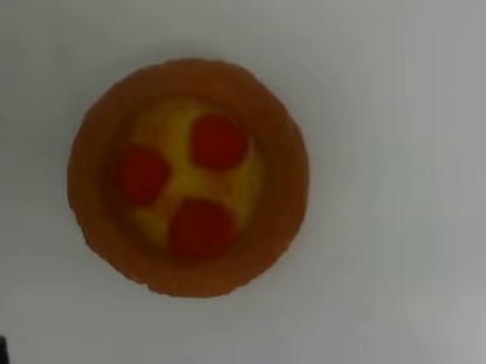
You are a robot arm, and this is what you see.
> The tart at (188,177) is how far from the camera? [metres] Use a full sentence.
By my estimate, the tart at (188,177) is 0.225 m from the camera.
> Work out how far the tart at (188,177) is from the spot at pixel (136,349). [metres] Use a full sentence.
Between the tart at (188,177) and the spot at pixel (136,349), the distance is 0.070 m.
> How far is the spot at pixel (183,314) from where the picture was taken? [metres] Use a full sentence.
From the viewpoint of this photo, the spot at pixel (183,314) is 0.256 m away.
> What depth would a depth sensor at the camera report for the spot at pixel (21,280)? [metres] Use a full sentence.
The spot at pixel (21,280) lies at roughly 0.261 m from the camera.
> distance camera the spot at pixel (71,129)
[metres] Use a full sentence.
The spot at pixel (71,129) appears at a camera distance of 0.260 m.
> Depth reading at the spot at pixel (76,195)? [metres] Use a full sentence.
The depth of the spot at pixel (76,195) is 0.229 m.
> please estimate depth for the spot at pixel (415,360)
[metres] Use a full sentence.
In this image, the depth of the spot at pixel (415,360) is roughly 0.249 m.
